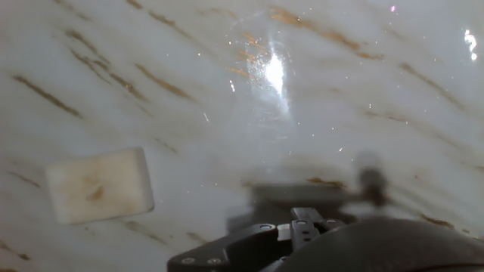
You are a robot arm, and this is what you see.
how long the sponge @ (100,186) is? I need it in centimeters.
=> Approximately 10.2cm.
width of the sponge @ (100,186)? I need it in centimeters.
=> Probably around 6.6cm.
